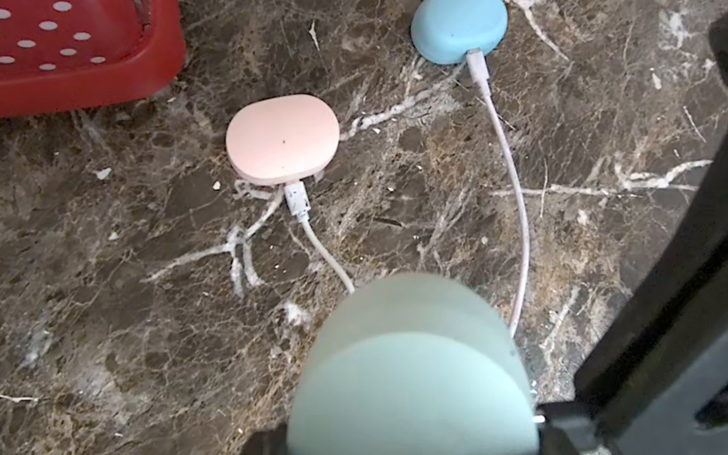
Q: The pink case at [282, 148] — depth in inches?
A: 11.4
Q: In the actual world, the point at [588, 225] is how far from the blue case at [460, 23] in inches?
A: 5.6
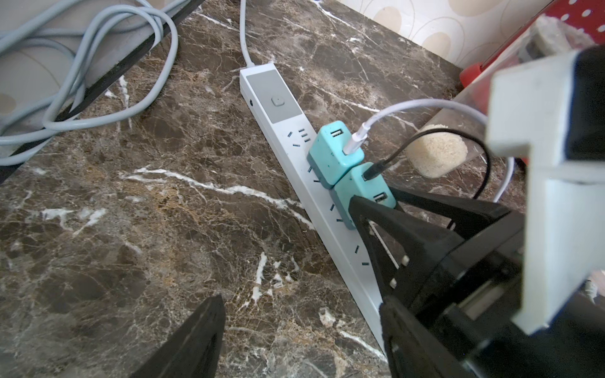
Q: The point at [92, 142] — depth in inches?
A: 8.0
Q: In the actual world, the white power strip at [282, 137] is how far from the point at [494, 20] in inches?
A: 19.0
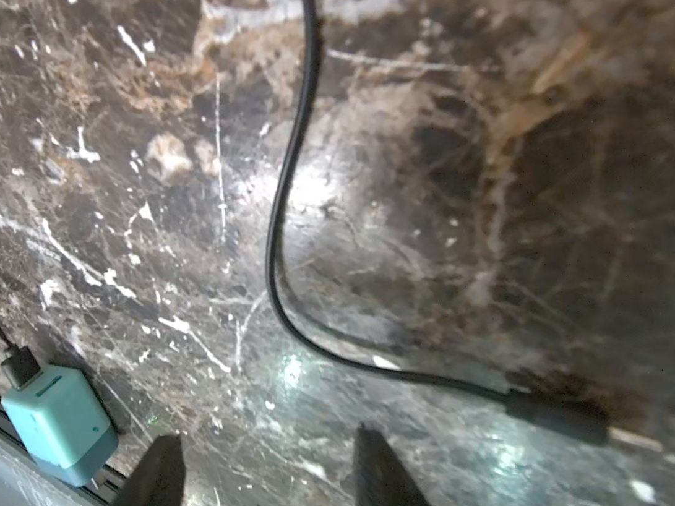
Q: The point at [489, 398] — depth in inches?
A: 4.1
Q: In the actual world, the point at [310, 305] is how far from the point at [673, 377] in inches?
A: 2.9
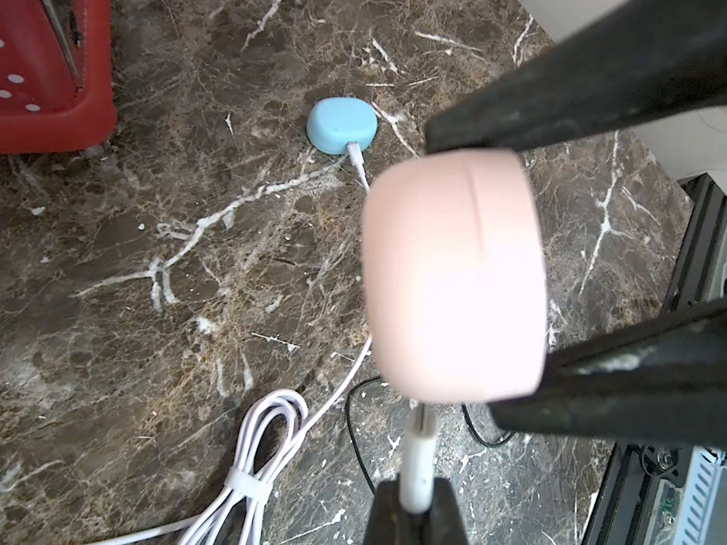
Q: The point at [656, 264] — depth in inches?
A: 18.4
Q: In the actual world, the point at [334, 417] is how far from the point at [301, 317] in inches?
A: 2.9
